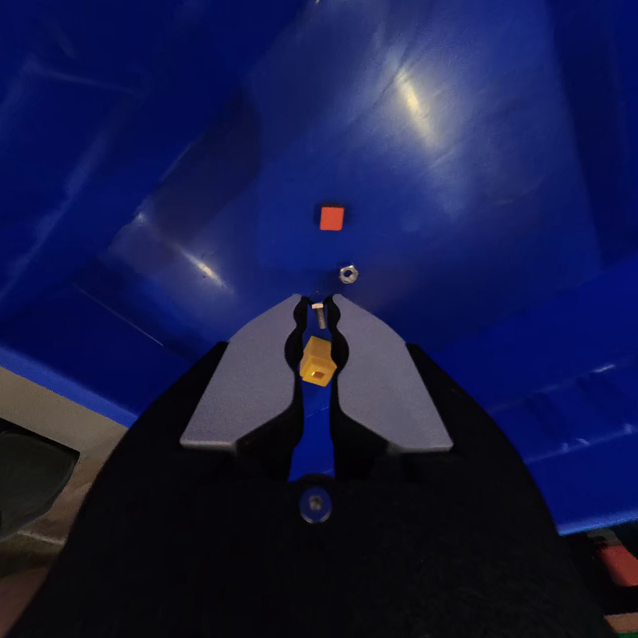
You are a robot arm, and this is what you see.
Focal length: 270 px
Query: What's the depth to the metal nut at (348, 274)?
Result: It's roughly 6.0 inches from the lens.
Query: Estimate depth: the small bolt at (319, 316).
Result: Approximately 6.1 inches.
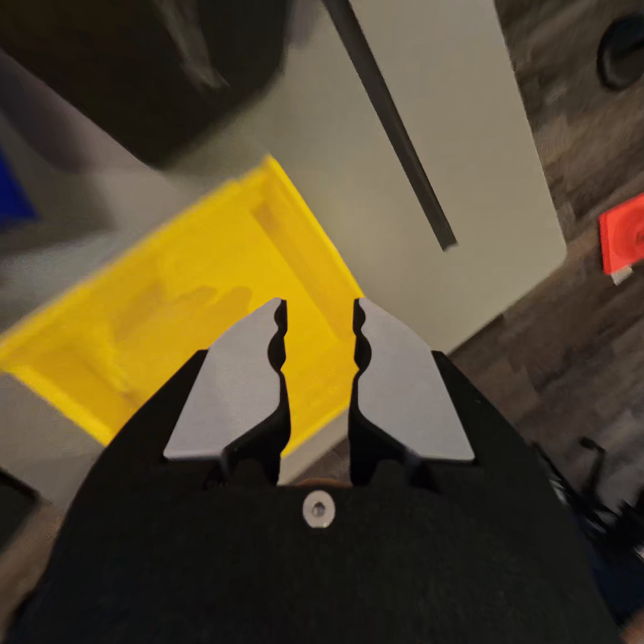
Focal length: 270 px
Query: What's the depth to the point at (637, 216)?
Result: It's roughly 47.2 inches from the lens.
Query: Estimate depth: the yellow bin at (195, 300).
Result: Approximately 12.1 inches.
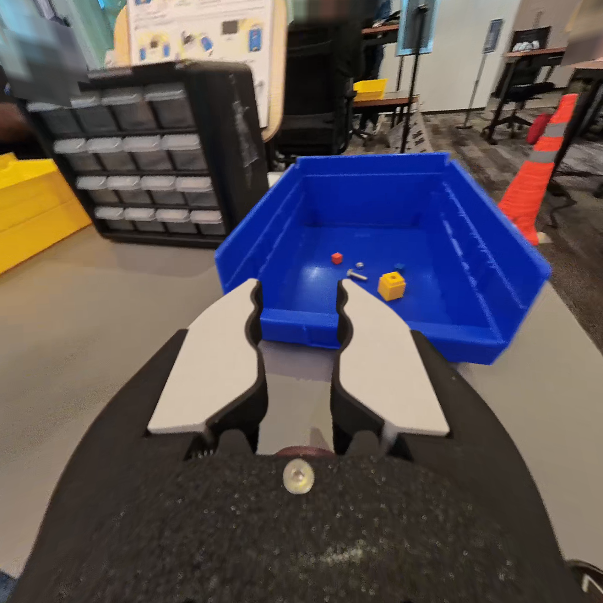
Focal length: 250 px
Query: What's the depth to the yellow bin at (29, 209)?
Result: It's roughly 16.1 inches from the lens.
Query: Estimate depth: the point at (11, 146).
Result: Approximately 37.2 inches.
